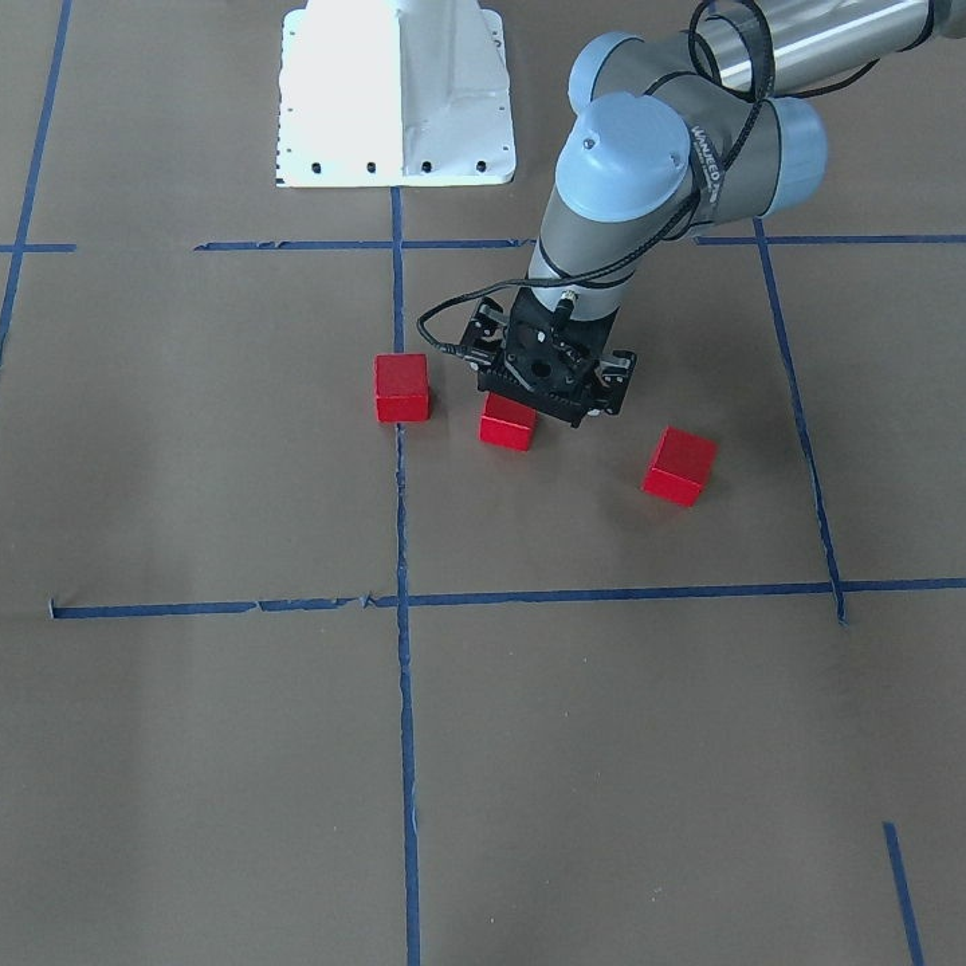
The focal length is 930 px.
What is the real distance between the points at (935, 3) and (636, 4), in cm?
49.8
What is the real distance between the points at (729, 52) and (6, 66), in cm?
83.6
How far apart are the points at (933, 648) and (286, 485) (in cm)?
61.4
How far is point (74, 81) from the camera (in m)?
1.068
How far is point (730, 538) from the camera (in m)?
0.877
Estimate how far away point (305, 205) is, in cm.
101.1
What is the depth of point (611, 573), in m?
0.852
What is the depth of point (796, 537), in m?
0.878
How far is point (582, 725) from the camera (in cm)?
79.7
